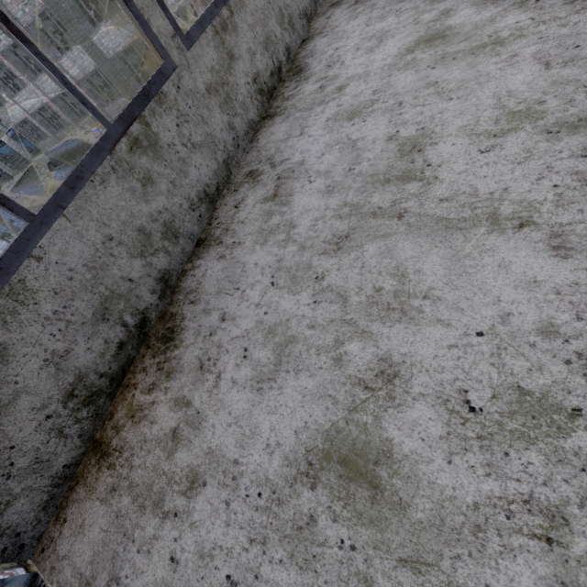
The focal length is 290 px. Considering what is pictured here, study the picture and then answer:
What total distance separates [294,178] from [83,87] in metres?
30.1

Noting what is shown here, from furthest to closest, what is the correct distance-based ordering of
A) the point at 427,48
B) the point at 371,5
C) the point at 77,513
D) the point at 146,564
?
the point at 371,5 > the point at 427,48 > the point at 77,513 > the point at 146,564

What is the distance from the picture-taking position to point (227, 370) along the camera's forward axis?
5.15 feet

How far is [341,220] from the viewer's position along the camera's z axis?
1751mm

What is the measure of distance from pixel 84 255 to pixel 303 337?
4.35 feet

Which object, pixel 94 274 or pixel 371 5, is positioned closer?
pixel 94 274

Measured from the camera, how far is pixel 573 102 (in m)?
1.46

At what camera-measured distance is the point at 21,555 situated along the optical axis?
148 centimetres

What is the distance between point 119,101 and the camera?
22.7 metres

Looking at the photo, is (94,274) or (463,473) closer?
(463,473)

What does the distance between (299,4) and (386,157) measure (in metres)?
3.09

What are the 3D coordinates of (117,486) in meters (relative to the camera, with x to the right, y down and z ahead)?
(-0.90, 0.99, 1.50)

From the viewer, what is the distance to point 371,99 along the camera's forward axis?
2.26 metres

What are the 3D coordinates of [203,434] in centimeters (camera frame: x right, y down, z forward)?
(-44, 69, 144)

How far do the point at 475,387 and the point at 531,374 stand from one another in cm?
18

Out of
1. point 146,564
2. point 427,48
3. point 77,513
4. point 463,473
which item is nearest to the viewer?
point 463,473

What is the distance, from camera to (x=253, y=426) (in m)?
1.34

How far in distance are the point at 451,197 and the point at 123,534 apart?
89.0 inches

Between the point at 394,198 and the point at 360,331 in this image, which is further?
the point at 394,198

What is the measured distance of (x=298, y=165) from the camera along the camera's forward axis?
2244 millimetres

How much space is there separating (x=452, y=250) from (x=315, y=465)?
110 centimetres

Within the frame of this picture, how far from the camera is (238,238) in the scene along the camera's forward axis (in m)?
2.11

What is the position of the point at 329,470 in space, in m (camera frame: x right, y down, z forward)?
(0.14, 0.67, 1.12)
